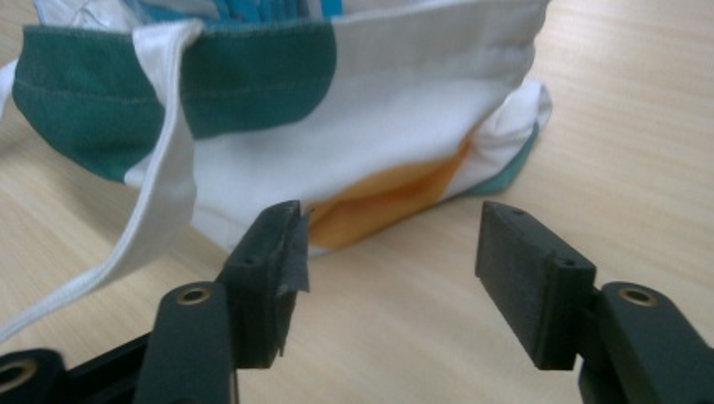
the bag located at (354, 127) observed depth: 16.1 cm
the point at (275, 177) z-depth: 16.3 cm
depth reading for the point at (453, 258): 19.4 cm
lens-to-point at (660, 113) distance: 24.6 cm
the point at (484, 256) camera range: 9.7 cm
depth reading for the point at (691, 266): 18.4 cm
